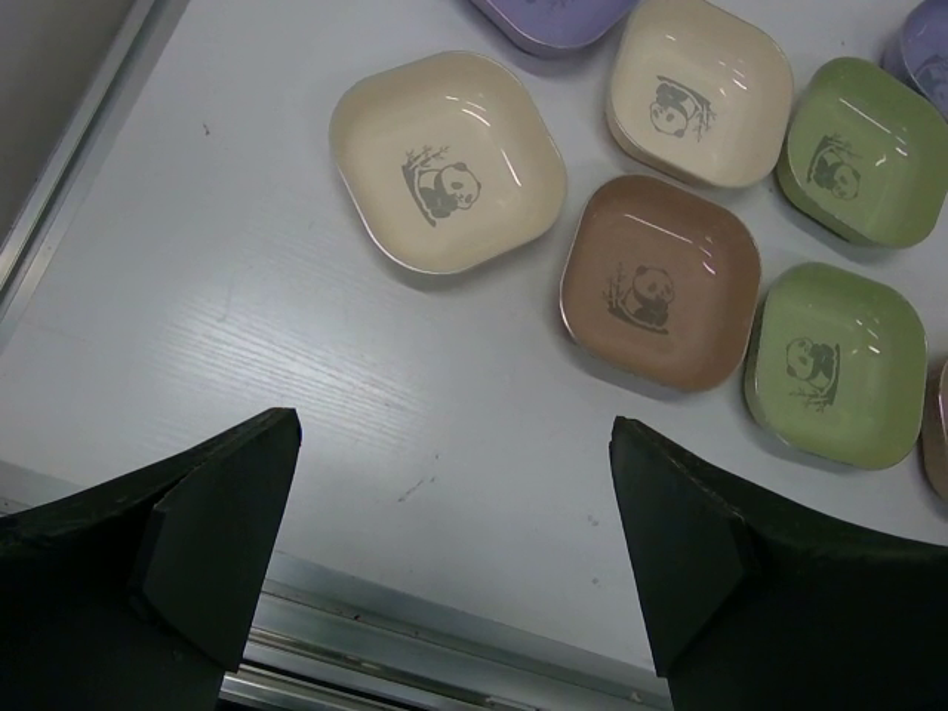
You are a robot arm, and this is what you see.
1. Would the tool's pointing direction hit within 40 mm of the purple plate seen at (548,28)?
no
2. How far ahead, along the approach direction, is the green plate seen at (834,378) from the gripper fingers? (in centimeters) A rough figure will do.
20 cm
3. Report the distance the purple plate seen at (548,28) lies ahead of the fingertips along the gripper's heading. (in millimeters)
392 mm
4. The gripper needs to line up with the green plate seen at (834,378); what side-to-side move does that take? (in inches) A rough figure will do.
right 11 in
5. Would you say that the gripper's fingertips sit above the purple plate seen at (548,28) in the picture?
no
